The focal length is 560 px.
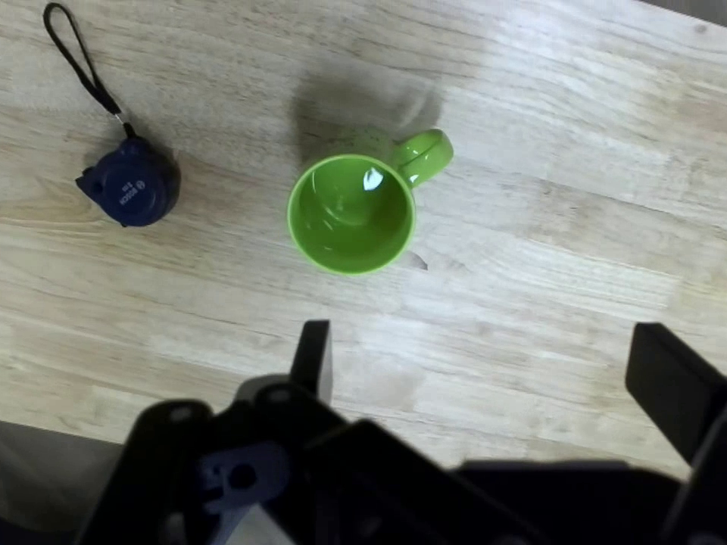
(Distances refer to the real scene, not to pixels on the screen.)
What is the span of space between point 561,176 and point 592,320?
0.472ft

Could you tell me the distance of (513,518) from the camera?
0.074m

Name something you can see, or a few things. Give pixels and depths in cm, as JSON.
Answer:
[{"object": "cup", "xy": [351, 214], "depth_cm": 45.5}]

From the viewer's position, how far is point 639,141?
432 mm

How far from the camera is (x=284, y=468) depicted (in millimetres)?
116

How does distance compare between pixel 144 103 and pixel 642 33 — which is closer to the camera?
pixel 642 33

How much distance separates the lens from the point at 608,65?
0.410 meters

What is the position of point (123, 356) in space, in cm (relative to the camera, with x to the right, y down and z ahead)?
(-23.0, 8.0, 54.0)

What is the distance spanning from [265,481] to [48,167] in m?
0.436

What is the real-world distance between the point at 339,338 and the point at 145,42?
0.291 m

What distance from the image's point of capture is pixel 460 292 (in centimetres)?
49.6

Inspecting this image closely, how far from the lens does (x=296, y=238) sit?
371 millimetres

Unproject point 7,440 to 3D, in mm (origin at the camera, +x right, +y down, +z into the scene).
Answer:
(-976, 464, 1554)

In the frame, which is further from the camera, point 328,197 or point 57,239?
point 57,239

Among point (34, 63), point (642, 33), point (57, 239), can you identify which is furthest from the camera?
point (57, 239)

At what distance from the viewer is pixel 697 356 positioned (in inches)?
5.16

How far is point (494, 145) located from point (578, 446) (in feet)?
1.092

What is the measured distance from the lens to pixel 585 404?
0.547 meters
